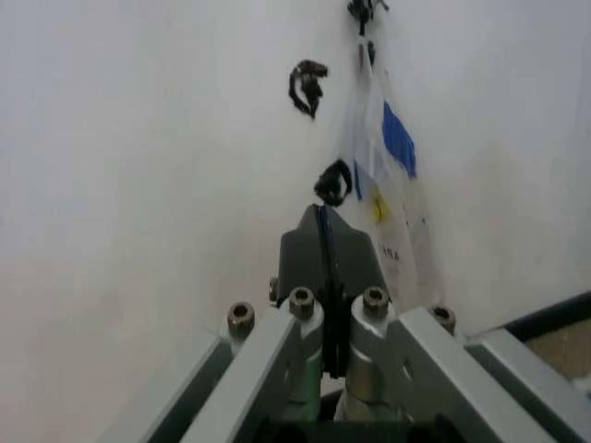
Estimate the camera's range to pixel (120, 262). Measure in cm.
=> 50.8 cm
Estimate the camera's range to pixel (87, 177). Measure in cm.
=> 46.5 cm
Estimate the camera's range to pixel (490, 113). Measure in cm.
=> 52.4 cm
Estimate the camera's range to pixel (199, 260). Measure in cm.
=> 52.5 cm
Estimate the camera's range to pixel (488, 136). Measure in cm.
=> 53.6 cm
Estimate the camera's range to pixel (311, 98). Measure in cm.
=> 47.8 cm
